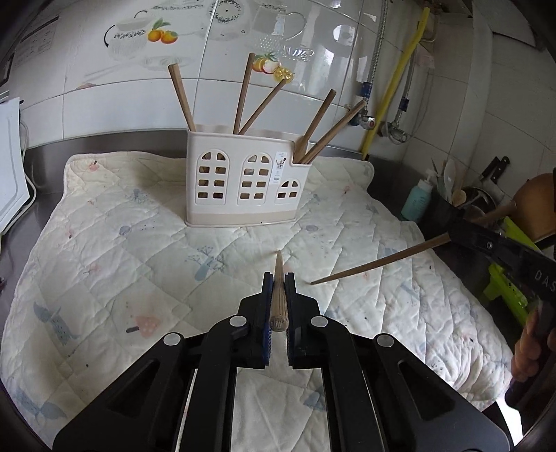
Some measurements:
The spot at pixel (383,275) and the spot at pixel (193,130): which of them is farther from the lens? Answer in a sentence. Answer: Measured from the camera, the farther of the spot at pixel (383,275) and the spot at pixel (193,130) is the spot at pixel (383,275).
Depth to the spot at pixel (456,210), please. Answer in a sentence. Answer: The z-distance from the camera to the spot at pixel (456,210) is 16.3 inches.
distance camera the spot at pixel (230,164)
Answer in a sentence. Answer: Seen from the camera, the spot at pixel (230,164) lies at a depth of 10.8 inches.
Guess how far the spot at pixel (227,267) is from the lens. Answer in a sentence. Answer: The range from the camera to the spot at pixel (227,267) is 10.1 inches.
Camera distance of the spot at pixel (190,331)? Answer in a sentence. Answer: The depth at the spot at pixel (190,331) is 6.9 inches.
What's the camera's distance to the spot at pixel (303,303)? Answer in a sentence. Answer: Along the camera's viewing axis, the spot at pixel (303,303) is 3.6 inches out.
